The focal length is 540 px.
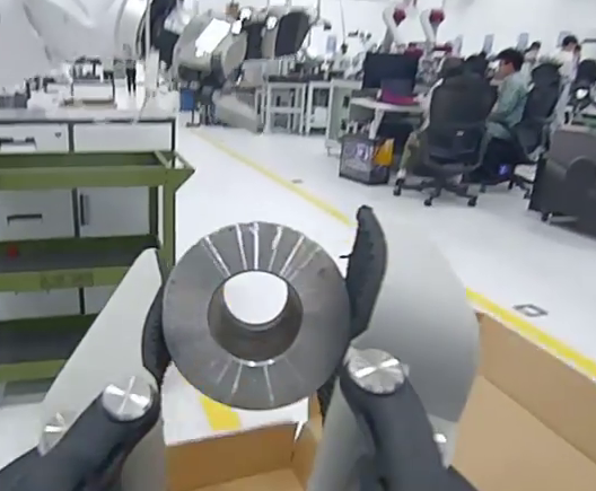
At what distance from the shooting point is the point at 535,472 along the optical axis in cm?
52.0

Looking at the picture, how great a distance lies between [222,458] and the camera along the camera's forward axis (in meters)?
0.618

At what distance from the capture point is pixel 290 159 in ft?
17.017

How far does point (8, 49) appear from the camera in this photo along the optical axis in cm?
50.0

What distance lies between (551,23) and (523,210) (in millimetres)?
3489

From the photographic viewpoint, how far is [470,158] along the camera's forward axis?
14.982 feet

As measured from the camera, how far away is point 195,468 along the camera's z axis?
60.7cm

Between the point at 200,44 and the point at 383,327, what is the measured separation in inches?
17.52

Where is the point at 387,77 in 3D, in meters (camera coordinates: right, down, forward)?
(0.751, -1.459, 4.831)

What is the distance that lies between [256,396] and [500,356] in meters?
0.598

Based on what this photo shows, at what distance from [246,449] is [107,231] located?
1.388m

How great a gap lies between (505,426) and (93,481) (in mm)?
578

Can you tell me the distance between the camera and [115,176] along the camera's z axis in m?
1.505

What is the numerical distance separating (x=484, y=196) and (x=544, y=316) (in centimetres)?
217.9

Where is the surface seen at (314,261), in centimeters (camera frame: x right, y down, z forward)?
(0.3, 0.4, 11.3)

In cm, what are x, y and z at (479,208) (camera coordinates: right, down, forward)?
(138.8, -28.3, 439.1)

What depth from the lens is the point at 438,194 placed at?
4.650m

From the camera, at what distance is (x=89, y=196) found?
1.782 meters
